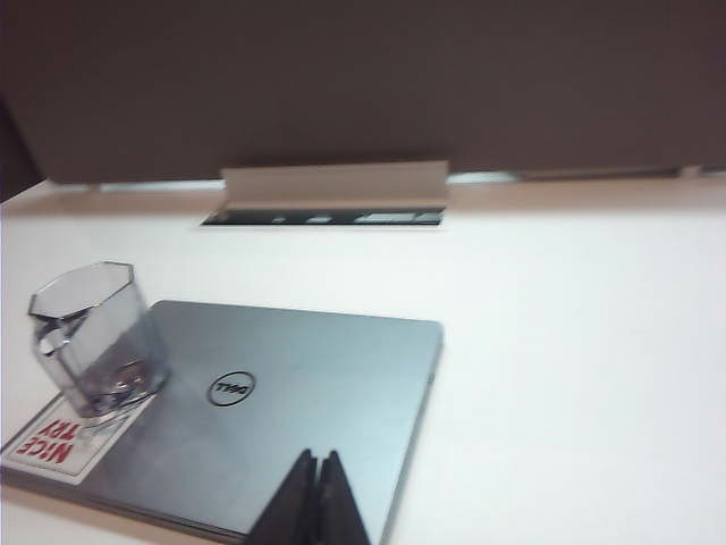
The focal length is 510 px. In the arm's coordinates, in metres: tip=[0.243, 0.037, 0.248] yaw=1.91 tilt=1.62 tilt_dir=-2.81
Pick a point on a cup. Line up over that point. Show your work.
Cup: at (96, 338)
Spot straight below the gripper: below the image
Gap right in the image ≈ -0.220 m
Gap up in the image ≈ 0.246 m
Image right, in the arm's axes = (cos(yaw), sin(yaw)) = (cos(1.91), sin(1.91)) = (-0.333, 0.943)
Image up, in the arm's axes = (-sin(yaw), cos(yaw)) = (-0.943, -0.333)
Move = gap right * image right + gap up * image up = -0.220 * (-0.333, 0.943) + 0.246 * (-0.943, -0.333) = (-0.159, -0.289) m
New position = tip + move = (0.243, 0.037) + (-0.159, -0.289) = (0.084, -0.252) m
Length of the move = sqrt((-0.159)^2 + (-0.289)^2) = 0.330 m
Lined up before the move (within 0.02 m)? 0.330 >= 0.02, so no
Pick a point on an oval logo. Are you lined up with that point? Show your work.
Oval logo: at (229, 390)
Spot straight below the gripper: below the image
Gap right in the image ≈ -0.142 m
Gap up in the image ≈ 0.268 m
Image right, in the arm's axes = (cos(yaw), sin(yaw)) = (cos(1.91), sin(1.91)) = (-0.333, 0.943)
Image up, in the arm's axes = (-sin(yaw), cos(yaw)) = (-0.943, -0.333)
Move = gap right * image right + gap up * image up = -0.142 * (-0.333, 0.943) + 0.268 * (-0.943, -0.333) = (-0.205, -0.223) m
New position = tip + move = (0.243, 0.037) + (-0.205, -0.223) = (0.038, -0.186) m
Length of the move = sqrt((-0.205)^2 + (-0.223)^2) = 0.303 m
Lined up (within 0.02 m)? 0.303 >= 0.02, so no
